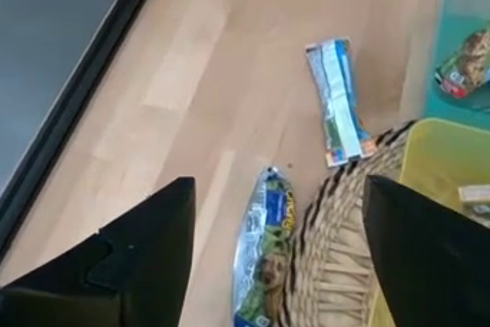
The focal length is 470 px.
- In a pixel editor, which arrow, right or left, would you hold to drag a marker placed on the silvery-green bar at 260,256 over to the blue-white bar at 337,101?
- right
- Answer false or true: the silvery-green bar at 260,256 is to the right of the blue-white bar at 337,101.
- false
